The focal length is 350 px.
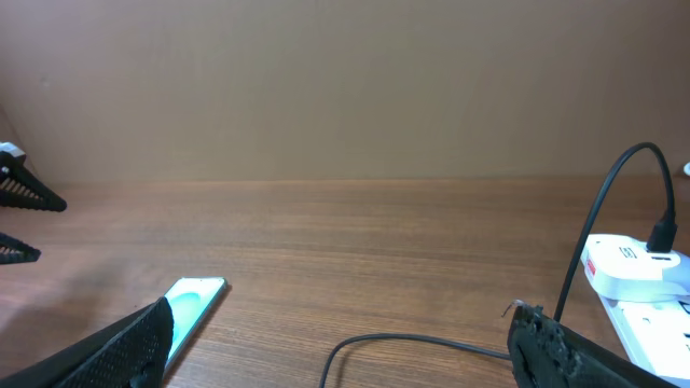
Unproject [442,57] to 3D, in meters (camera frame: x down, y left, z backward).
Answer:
(-0.205, -0.153, -0.526)

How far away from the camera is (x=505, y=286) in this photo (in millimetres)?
357

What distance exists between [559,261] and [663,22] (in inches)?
13.63

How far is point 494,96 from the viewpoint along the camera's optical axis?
0.533 meters

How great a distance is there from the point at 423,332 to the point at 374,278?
0.294 ft

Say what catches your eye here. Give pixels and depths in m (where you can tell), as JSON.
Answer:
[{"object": "cable", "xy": [421, 337]}, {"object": "phone", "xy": [193, 307], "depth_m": 0.373}]

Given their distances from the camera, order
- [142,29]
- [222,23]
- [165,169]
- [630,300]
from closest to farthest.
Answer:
1. [630,300]
2. [222,23]
3. [142,29]
4. [165,169]

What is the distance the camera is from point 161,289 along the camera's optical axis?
0.425m

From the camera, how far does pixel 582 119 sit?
0.517 metres

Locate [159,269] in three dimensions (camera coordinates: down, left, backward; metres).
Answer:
(0.103, 0.244, -0.465)

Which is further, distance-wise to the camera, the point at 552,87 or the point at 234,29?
the point at 234,29

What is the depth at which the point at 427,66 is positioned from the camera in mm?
538

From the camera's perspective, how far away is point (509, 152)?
1.856 ft

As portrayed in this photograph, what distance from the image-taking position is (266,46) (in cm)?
58.6

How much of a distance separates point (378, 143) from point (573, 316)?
0.389 m

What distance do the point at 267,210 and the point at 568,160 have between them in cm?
49.0

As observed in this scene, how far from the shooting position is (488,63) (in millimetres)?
514

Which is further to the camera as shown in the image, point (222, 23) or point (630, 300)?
point (222, 23)
